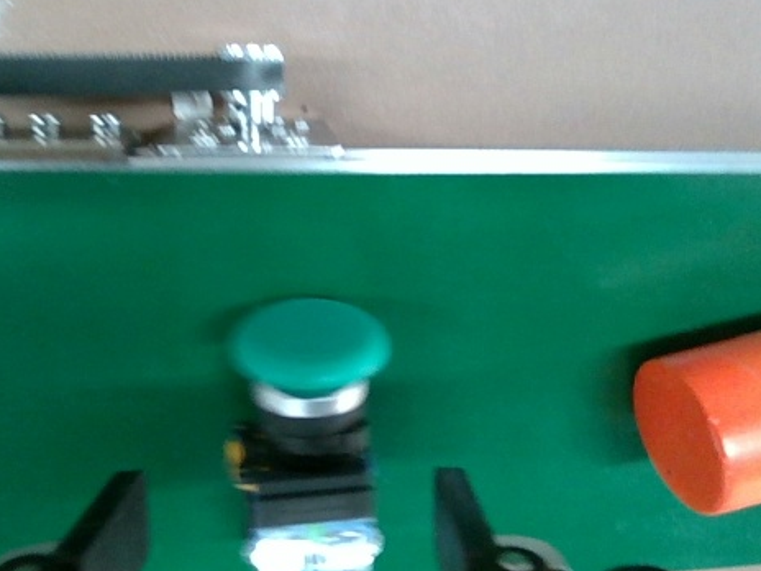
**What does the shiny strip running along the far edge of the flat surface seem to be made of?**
Metal

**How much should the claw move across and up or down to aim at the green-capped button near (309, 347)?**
right: 0.4 centimeters / up: 3.7 centimeters

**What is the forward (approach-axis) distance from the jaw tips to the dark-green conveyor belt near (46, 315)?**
about 1.0 centimeters

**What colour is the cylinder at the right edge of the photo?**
Orange-red

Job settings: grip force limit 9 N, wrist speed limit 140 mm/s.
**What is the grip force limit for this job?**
The grip force limit is 9 N.

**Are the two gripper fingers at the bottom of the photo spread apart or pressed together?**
Spread apart

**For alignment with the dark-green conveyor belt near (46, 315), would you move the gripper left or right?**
left

